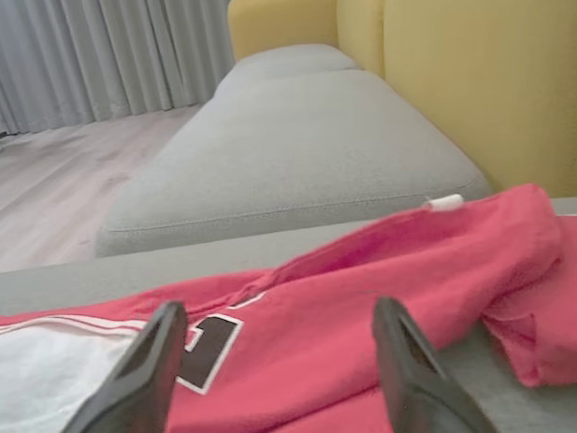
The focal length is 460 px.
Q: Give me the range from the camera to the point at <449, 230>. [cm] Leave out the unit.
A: 31.1
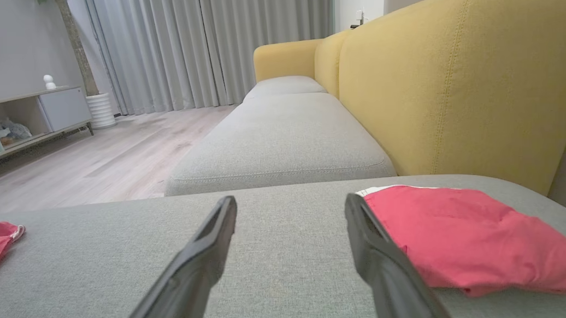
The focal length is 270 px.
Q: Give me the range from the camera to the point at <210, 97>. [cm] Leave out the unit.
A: 359.9
